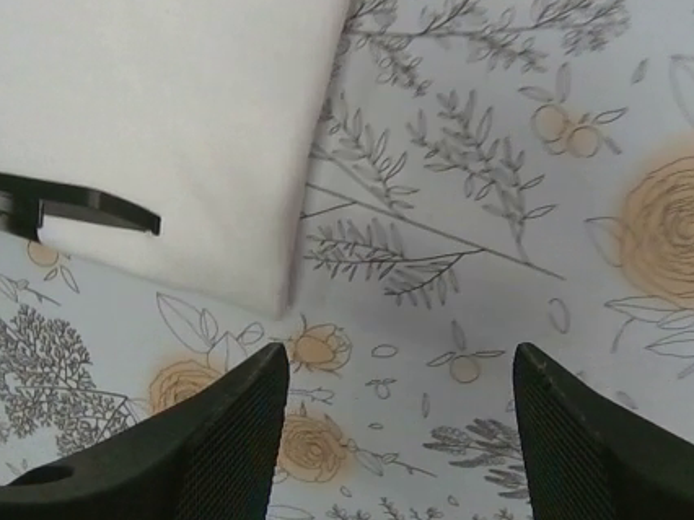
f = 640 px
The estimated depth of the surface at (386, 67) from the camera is 0.18 m.
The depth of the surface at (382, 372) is 0.20 m.
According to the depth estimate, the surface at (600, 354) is 0.18 m from the camera.
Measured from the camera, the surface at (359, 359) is 0.20 m away.
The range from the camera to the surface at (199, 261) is 0.21 m.
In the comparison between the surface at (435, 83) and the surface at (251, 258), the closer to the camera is the surface at (435, 83).
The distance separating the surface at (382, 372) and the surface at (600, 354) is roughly 0.07 m.
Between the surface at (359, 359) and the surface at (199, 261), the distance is 0.06 m.
